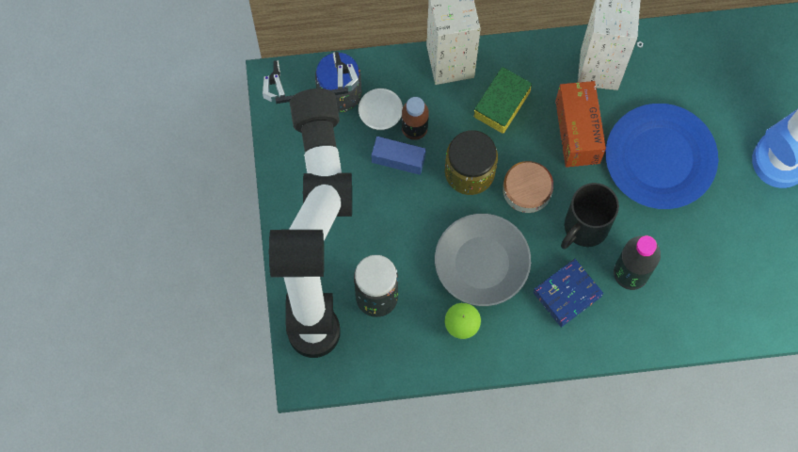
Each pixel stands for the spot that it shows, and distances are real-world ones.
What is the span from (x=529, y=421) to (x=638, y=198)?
0.889m

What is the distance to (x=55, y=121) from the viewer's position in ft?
11.415

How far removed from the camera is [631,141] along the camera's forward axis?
2.571 metres

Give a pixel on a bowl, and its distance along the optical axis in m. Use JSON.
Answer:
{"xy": [380, 108], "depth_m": 2.589}

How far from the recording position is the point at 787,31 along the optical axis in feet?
8.658

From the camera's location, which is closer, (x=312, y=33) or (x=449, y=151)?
(x=449, y=151)

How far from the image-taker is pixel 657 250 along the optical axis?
2.382 m

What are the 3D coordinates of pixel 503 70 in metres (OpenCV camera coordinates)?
(0.183, -0.272, 2.574)

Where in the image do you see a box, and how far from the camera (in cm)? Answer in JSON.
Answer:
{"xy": [609, 42], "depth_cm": 242.5}

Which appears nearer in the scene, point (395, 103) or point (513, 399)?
point (395, 103)

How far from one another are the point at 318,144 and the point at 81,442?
1.310 meters

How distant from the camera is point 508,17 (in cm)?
342.0

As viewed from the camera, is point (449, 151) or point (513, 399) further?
point (513, 399)

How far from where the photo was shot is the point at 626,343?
8.099 ft

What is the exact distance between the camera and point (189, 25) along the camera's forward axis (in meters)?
3.553

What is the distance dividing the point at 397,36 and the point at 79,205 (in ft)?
2.748

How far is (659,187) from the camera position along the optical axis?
8.354 feet

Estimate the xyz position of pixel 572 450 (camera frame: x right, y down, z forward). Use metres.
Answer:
(0.383, 0.494, 3.249)

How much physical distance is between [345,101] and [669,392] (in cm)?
117.6
